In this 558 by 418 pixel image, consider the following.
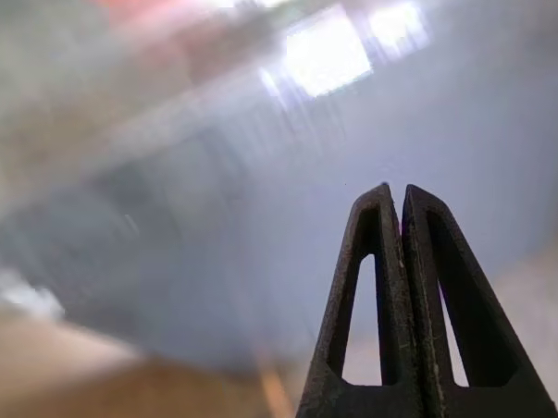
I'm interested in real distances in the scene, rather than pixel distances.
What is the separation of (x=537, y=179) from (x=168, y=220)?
48.5 cm

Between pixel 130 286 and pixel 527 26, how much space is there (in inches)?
16.78

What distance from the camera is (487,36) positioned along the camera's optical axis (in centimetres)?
45.3

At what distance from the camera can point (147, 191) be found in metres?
0.473

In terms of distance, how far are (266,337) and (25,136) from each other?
54.4 centimetres

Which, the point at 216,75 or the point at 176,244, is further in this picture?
the point at 176,244

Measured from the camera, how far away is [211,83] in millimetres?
402

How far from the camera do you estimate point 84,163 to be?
0.422 metres

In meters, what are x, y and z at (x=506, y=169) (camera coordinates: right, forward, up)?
(0.269, 0.679, 0.047)

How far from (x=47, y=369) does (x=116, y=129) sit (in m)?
0.635

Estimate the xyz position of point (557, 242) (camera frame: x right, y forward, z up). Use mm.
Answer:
(528, 1075, -63)

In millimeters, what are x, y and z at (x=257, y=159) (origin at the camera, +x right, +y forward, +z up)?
(-16, 487, 40)

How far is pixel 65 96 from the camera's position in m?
0.422

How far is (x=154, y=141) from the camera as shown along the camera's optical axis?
429 millimetres

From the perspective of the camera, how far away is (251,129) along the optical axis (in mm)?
453

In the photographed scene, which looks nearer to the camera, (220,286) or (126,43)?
(126,43)

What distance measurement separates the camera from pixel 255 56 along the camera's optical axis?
0.397m

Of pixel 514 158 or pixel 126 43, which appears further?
pixel 514 158

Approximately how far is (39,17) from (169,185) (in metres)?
0.145

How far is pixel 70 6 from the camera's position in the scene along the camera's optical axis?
15.81 inches

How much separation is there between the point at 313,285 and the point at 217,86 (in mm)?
408
